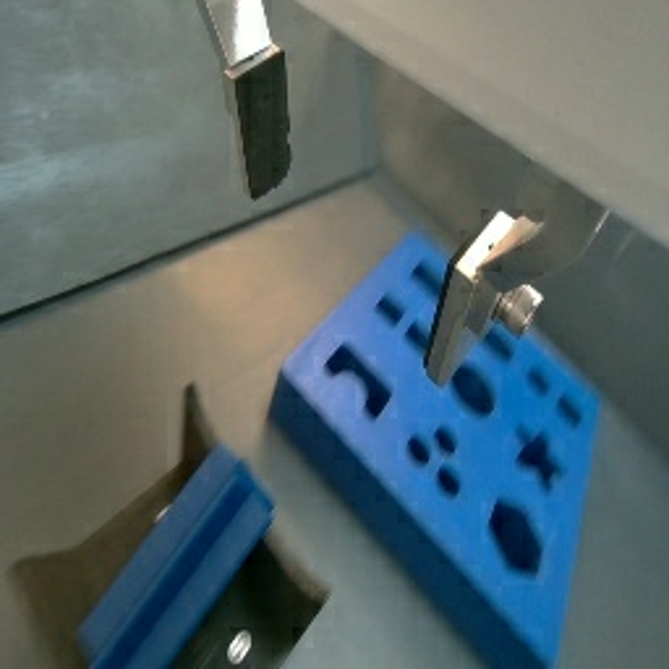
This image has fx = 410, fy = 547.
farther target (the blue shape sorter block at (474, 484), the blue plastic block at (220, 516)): blue shape sorter block
